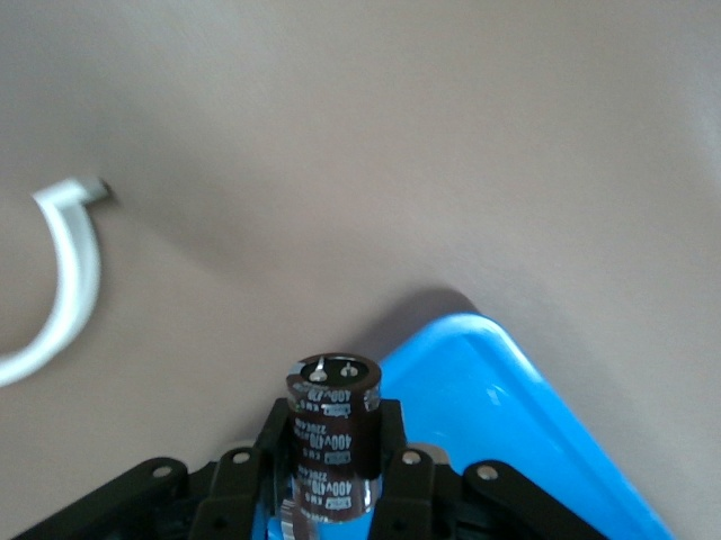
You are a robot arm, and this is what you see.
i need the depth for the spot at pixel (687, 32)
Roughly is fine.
about 27 cm
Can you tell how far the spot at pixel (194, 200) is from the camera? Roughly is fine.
about 27 cm
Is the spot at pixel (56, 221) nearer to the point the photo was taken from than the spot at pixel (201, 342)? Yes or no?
yes
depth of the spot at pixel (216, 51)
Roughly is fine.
about 25 cm
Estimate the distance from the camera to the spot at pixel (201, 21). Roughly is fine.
about 24 cm
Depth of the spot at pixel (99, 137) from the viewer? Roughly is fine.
about 25 cm
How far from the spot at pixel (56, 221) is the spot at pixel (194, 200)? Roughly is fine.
about 7 cm
